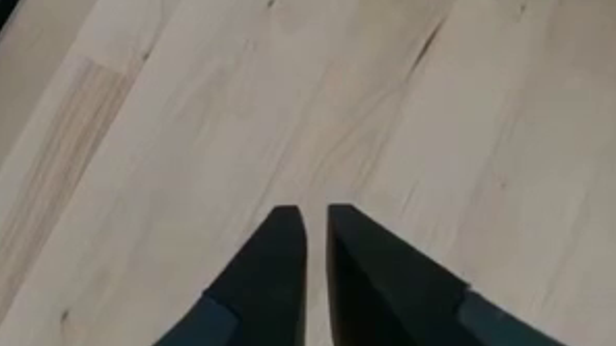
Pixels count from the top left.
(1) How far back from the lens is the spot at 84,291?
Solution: 0.342 metres
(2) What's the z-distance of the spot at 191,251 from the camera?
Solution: 0.342 metres
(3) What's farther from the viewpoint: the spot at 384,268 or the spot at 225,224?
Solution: The spot at 225,224
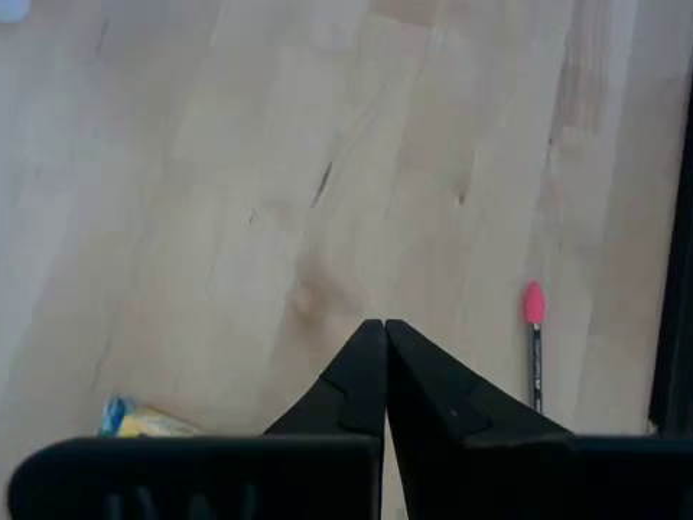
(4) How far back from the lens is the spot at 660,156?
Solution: 0.322 metres
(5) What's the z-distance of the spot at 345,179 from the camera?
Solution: 0.297 metres
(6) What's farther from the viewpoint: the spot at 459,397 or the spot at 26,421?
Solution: The spot at 26,421
